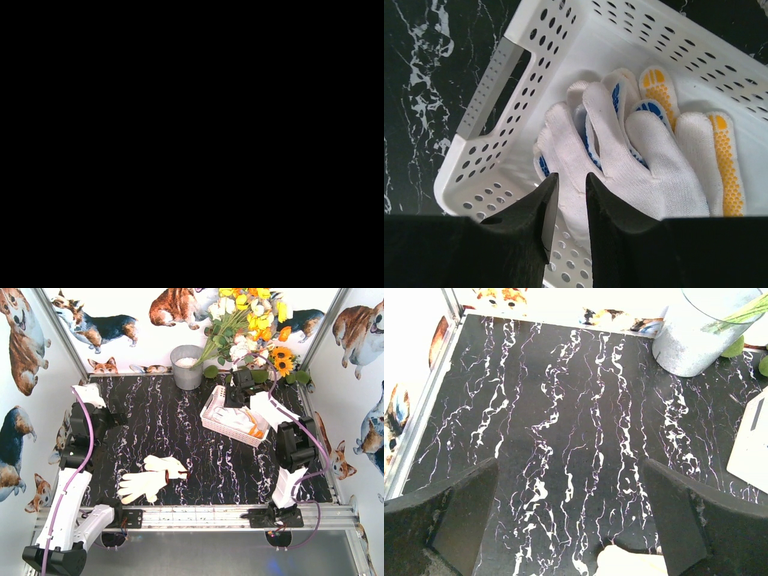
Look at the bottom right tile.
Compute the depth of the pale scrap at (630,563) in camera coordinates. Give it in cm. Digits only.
36
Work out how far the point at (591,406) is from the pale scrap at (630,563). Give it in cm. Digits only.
30
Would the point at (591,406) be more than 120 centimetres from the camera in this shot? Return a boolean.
false
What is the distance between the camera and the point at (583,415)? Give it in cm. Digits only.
49
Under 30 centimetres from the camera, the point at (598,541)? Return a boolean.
false
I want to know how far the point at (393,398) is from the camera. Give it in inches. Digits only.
18
